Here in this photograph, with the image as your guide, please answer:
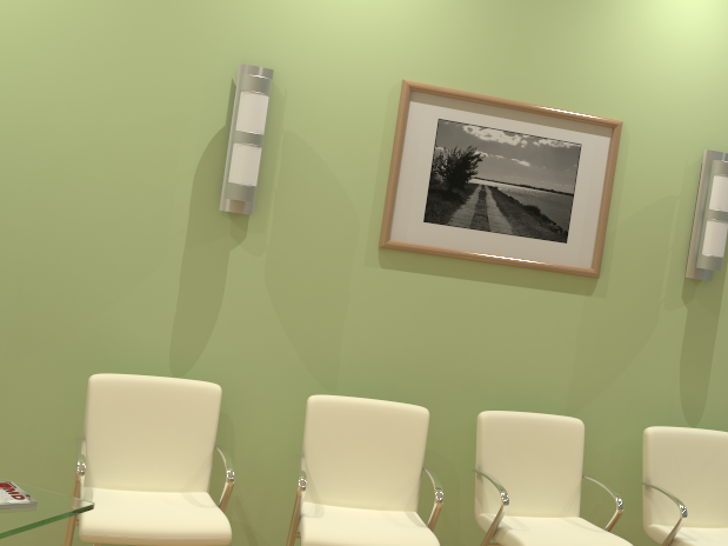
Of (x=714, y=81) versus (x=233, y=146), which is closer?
(x=233, y=146)

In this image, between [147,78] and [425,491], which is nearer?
[147,78]

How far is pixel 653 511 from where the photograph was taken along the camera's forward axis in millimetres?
4363

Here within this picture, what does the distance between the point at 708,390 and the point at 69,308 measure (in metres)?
2.78

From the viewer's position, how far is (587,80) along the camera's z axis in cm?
444

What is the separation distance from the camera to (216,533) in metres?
3.55

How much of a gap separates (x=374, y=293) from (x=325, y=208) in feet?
1.33

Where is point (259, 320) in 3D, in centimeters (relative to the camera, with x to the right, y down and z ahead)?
(-42, 19, 425)

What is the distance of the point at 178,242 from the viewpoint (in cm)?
416

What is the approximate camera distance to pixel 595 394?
4.56 meters

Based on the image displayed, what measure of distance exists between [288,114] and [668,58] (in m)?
1.70

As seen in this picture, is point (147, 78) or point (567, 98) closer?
point (147, 78)

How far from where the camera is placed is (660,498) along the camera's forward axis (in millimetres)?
4387

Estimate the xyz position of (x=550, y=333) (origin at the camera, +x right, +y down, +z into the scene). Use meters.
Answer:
(0.81, 0.26, 4.50)

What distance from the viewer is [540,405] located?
4.52m

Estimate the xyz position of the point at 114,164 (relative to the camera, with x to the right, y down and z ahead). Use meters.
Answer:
(-0.95, -0.42, 4.09)

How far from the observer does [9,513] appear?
3.07m

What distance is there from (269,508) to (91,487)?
0.77 metres

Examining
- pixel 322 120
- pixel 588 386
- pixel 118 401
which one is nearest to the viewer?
pixel 118 401

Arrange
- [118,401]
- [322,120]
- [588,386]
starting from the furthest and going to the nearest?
[588,386] > [322,120] > [118,401]

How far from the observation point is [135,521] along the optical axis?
11.5 feet

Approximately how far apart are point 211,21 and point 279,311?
3.83 ft

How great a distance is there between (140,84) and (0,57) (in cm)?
50
